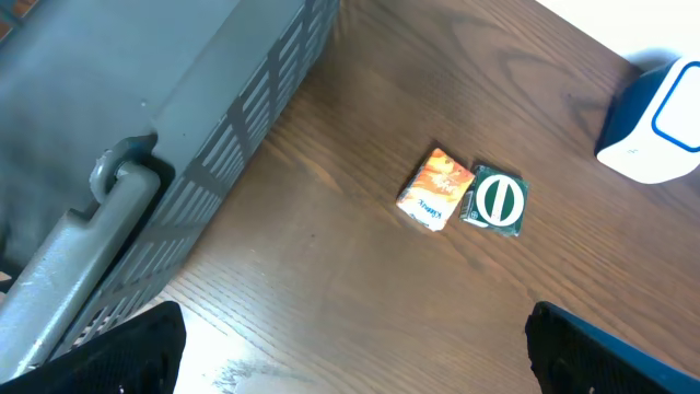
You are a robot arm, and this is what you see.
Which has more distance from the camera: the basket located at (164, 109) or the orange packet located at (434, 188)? The orange packet lies farther out.
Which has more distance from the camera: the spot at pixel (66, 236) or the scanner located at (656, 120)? The scanner located at (656, 120) lies farther out.
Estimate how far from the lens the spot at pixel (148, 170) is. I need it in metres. It's about 0.155 metres away.
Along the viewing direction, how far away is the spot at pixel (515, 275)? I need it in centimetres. Its depth is about 40.6 centimetres.
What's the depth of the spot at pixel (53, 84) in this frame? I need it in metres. Looks like 0.348 metres.
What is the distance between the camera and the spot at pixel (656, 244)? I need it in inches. Looks like 17.5 inches.
